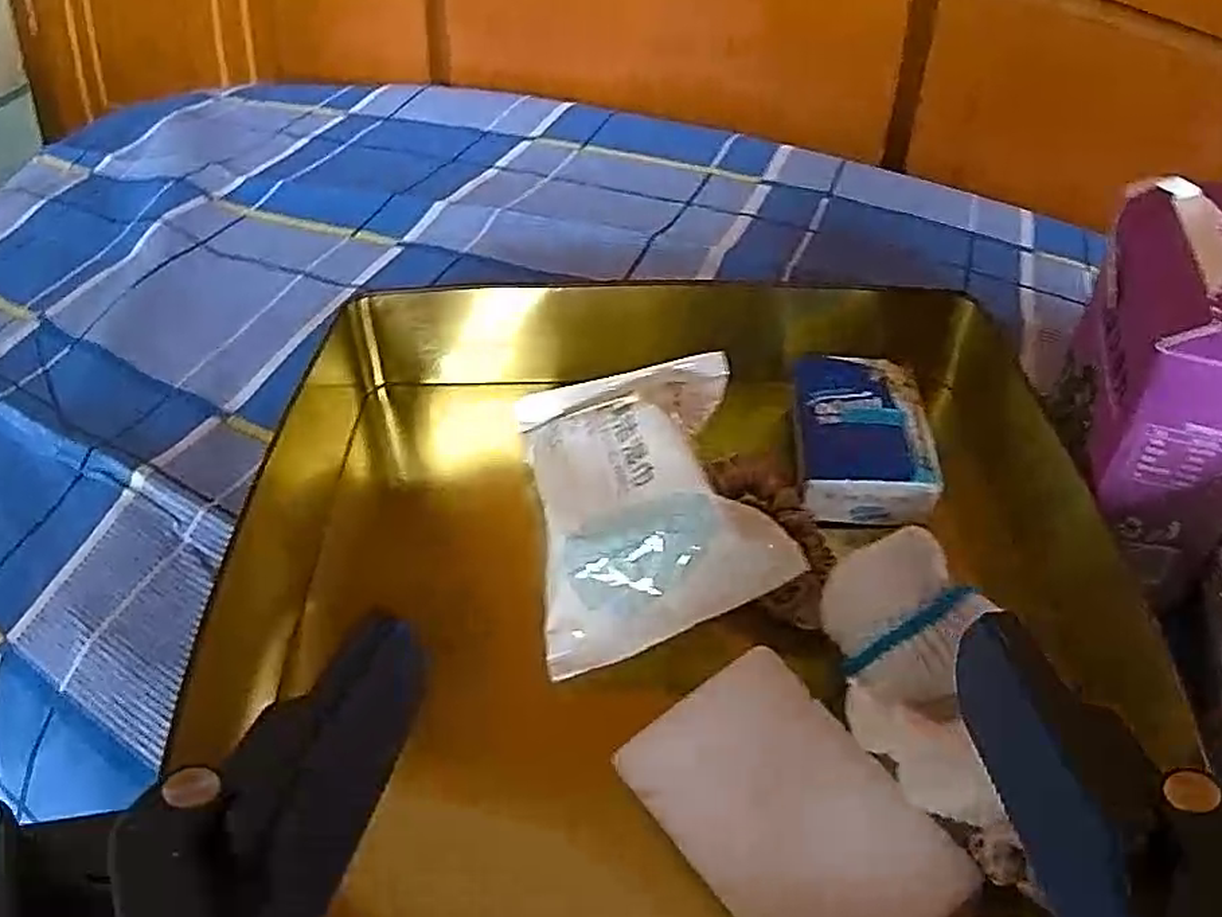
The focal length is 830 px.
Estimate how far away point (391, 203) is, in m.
0.48
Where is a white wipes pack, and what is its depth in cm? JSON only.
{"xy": [649, 518], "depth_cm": 25.2}
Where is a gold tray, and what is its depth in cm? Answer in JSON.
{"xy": [374, 397], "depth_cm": 34.8}
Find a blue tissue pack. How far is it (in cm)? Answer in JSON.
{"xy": [865, 444], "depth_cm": 30.6}
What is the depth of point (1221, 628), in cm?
23.9
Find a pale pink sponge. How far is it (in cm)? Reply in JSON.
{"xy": [797, 820], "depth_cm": 19.3}
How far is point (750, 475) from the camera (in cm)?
30.8
